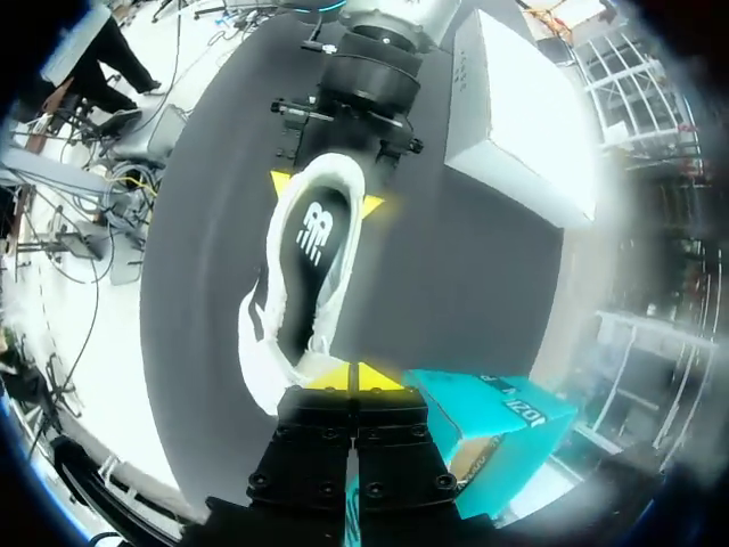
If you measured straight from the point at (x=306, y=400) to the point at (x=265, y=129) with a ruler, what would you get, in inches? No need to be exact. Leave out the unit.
12
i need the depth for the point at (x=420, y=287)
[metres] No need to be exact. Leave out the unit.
0.31
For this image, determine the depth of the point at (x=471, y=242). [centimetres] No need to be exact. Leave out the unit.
32
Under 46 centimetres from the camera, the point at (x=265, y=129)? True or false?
True
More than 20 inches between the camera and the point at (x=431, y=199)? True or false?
False
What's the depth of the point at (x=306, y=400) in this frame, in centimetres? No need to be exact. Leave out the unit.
8
